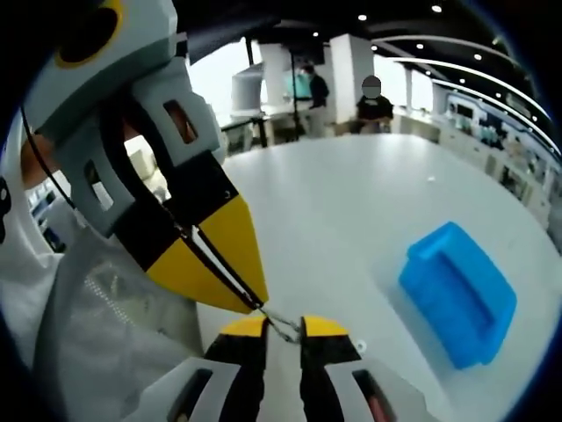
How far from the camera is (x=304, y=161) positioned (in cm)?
50.3

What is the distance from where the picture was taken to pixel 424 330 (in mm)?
137

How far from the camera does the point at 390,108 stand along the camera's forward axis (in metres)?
1.53

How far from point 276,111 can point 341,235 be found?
2.11 m

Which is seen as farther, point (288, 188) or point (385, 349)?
point (288, 188)

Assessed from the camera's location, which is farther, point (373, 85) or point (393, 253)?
point (373, 85)

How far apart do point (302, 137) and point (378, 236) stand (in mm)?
2077

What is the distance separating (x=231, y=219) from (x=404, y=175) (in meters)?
0.50

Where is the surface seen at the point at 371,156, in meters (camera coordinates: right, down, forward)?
(0.279, -0.218, 0.512)

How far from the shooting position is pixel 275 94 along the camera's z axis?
9.380ft

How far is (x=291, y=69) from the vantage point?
1.30 metres

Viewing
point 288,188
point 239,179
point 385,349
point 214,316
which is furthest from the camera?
point 239,179

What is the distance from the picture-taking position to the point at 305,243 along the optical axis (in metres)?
0.26

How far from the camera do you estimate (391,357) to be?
0.418 ft

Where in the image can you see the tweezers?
(219,265)

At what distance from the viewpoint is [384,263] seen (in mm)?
219

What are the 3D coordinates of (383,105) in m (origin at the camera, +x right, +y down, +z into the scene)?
(1.101, -1.322, 1.518)

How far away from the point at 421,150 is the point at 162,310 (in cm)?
93.5
